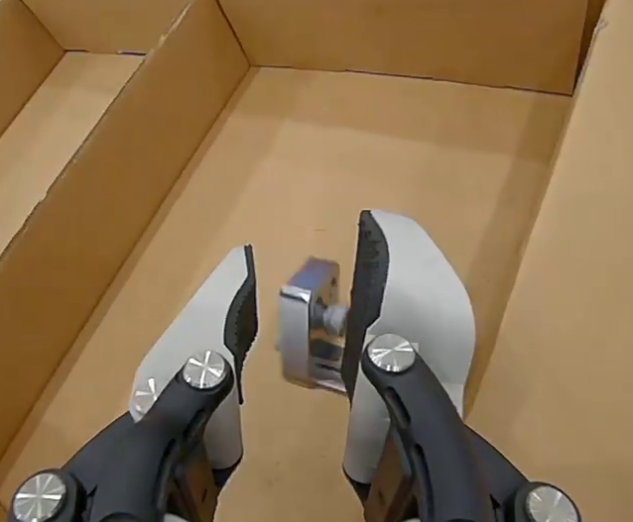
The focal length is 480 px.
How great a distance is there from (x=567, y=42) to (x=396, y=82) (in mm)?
94

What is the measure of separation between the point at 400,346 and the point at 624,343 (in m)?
0.080

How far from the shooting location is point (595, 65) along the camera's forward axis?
17.0 cm

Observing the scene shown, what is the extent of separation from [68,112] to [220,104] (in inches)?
6.03

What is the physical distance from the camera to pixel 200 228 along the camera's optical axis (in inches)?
11.00

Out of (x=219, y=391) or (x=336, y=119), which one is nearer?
(x=219, y=391)

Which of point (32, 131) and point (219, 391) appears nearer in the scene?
point (219, 391)

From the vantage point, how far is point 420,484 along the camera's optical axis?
0.237ft

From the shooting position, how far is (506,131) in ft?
0.785

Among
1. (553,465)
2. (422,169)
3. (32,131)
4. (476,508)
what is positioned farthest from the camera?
(32,131)

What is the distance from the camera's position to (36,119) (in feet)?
1.286

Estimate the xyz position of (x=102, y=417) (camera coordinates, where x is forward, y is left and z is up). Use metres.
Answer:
(0.245, 0.110, -0.081)

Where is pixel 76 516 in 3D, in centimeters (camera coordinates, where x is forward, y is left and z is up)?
(7.0, 3.5, -3.7)

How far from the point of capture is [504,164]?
0.232 m

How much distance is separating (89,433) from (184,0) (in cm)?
26.4

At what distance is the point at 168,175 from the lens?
0.292m

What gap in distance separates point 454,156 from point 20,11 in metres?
0.381

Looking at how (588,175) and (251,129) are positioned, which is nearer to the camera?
(588,175)

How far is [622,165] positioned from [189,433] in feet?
0.500

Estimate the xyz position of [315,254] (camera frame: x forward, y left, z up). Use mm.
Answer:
(246, 4, 1)

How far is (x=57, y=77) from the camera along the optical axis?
0.413m

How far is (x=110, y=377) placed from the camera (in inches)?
10.00

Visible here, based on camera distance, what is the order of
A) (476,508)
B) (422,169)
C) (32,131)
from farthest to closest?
(32,131)
(422,169)
(476,508)
